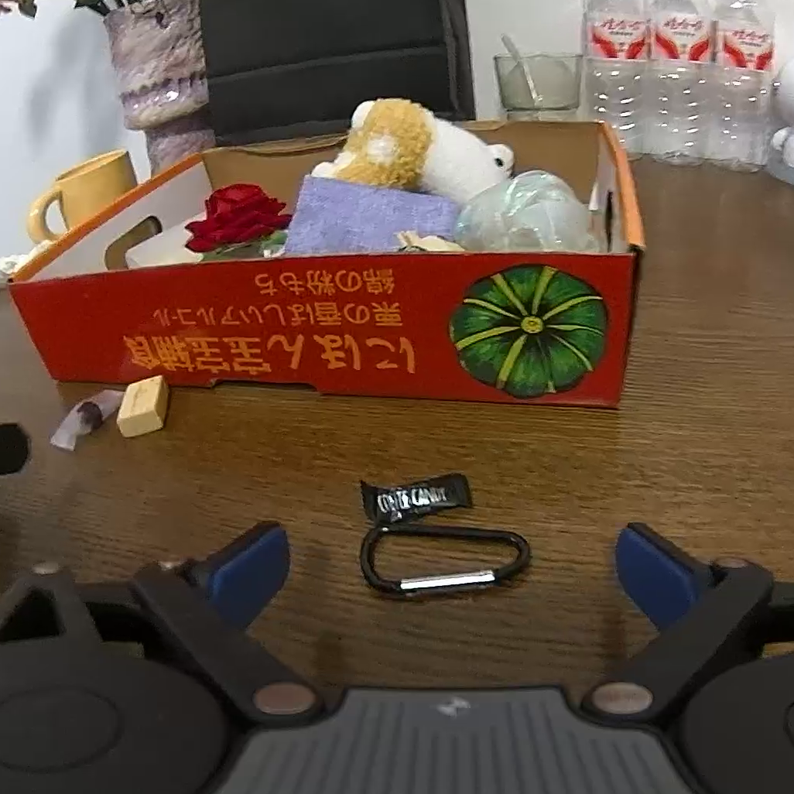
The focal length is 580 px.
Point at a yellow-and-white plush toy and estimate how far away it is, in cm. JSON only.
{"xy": [400, 144], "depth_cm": 34.2}
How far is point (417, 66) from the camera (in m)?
0.450
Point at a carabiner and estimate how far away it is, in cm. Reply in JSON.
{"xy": [486, 577], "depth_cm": 17.3}
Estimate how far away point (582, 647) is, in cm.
15.6
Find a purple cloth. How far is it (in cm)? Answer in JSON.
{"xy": [340, 217], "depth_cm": 32.7}
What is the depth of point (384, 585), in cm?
17.5
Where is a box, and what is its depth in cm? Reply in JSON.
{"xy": [538, 326], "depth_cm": 21.3}
